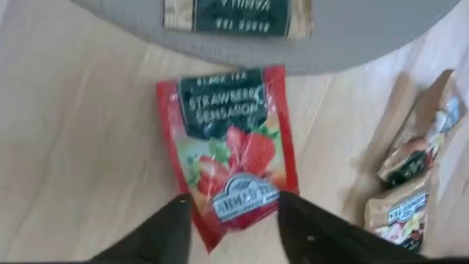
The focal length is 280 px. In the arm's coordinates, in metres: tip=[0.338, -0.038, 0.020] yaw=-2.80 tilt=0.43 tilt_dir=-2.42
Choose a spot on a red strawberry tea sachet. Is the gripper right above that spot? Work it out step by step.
Red strawberry tea sachet: at (226, 152)
Where the gripper would land: (232, 198)
Error right in the picture ≈ -0.004 m
Error up in the picture ≈ 0.019 m
Picture right, in the arm's axes = (cos(yaw), sin(yaw)) = (cos(-2.80), sin(-2.80)) = (-0.942, -0.335)
Picture up, in the arm's axes = (-sin(yaw), cos(yaw)) = (0.335, -0.942)
Move = error right × picture right + error up × picture up = -0.004 × (-0.942, -0.335) + 0.019 × (0.335, -0.942) = (0.010, -0.017) m
Goal = tip + move = (0.338, -0.038) + (0.010, -0.017) = (0.348, -0.055) m
Length of the move = √(0.010² + (-0.017)²) = 0.01972 m
Lined up (within 0.02 m)? 0.01972 < 0.02, so yes
